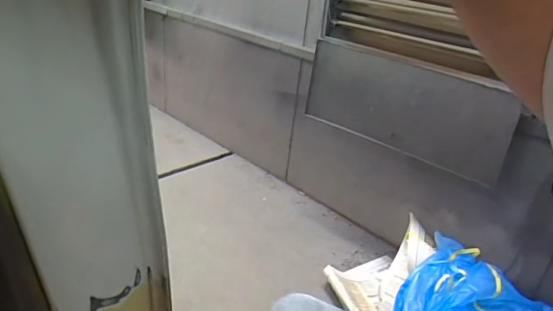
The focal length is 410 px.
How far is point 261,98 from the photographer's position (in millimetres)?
1530

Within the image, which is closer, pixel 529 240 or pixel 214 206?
pixel 529 240

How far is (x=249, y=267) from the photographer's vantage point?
1200 mm

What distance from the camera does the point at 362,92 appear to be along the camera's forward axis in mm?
1209

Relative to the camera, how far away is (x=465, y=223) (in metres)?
1.191

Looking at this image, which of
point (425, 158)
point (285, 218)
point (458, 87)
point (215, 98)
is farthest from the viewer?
point (215, 98)

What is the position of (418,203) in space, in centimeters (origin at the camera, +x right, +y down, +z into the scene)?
(43.7, 14.8, 127.1)

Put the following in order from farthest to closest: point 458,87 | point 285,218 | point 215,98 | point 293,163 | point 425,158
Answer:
point 215,98 > point 293,163 > point 285,218 > point 425,158 > point 458,87

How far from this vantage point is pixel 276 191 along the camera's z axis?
61.54 inches

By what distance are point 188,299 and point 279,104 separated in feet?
2.402

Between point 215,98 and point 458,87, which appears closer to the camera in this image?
point 458,87

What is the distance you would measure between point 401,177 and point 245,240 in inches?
20.37

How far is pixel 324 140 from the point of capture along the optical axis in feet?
4.408

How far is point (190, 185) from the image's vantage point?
151.3 centimetres

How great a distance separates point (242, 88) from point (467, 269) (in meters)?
0.984

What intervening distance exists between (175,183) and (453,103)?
96.9 cm

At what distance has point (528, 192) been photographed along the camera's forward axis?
1031 mm

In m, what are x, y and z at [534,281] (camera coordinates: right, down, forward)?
(0.687, 0.335, 1.101)

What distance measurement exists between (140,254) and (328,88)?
0.976 metres

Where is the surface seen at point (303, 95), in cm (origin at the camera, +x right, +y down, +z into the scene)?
(9.3, -20.2, 140.6)

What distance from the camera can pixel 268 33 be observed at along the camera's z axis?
1470mm

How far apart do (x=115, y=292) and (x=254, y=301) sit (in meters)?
0.788

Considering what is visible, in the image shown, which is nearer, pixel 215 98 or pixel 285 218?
pixel 285 218
